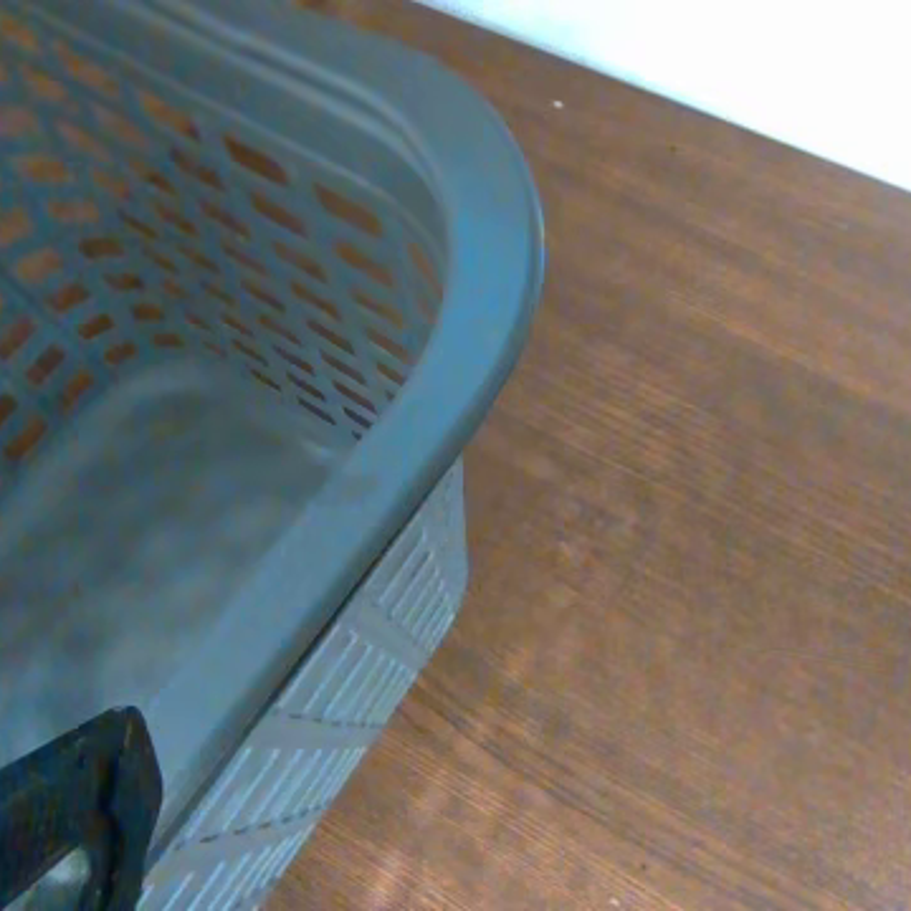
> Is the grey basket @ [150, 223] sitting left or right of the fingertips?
left
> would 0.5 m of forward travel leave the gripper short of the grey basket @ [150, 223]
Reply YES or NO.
NO
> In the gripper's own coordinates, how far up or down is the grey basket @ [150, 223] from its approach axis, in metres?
up: 0.009 m
